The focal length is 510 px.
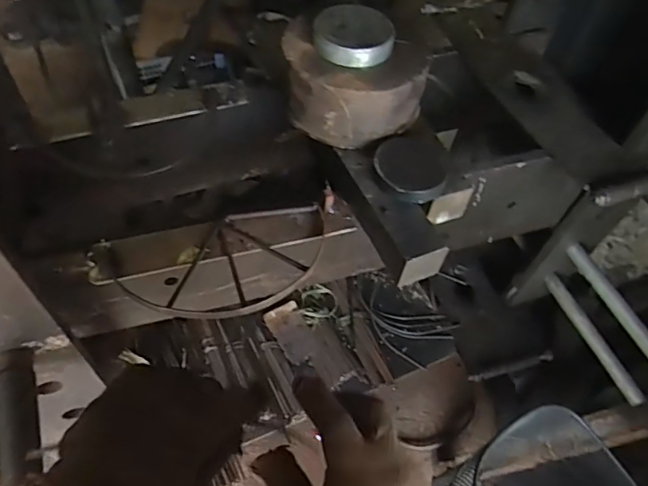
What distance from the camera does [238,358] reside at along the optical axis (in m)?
1.024

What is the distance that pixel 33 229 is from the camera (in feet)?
2.452

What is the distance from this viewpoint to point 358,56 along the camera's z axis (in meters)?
0.523

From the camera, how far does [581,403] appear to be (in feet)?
3.770

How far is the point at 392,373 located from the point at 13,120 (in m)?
0.806

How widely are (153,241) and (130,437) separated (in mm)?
259

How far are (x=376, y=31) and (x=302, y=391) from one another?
15.47 inches

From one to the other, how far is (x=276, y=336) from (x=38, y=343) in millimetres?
580

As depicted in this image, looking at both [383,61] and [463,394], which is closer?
[383,61]

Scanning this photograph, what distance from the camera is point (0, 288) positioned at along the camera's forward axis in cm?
41.6

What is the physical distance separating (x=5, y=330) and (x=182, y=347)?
574mm

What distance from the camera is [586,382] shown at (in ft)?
3.682

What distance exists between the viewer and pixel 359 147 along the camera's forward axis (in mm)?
569

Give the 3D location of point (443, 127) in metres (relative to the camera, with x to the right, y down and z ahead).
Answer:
(0.208, -0.200, 0.881)

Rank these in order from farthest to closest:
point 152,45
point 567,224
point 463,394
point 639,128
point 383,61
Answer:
point 152,45, point 463,394, point 567,224, point 639,128, point 383,61

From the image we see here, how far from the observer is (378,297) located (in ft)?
3.884

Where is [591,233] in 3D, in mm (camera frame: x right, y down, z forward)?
(434, -15, 824)

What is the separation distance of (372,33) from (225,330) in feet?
2.317

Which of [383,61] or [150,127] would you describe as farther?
[150,127]

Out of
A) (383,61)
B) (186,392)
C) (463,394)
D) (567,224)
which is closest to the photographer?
(186,392)

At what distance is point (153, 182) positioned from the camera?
716mm

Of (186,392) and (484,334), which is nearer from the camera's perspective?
(186,392)

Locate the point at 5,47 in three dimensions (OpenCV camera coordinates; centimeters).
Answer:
(-129.3, -79.5, 206.0)
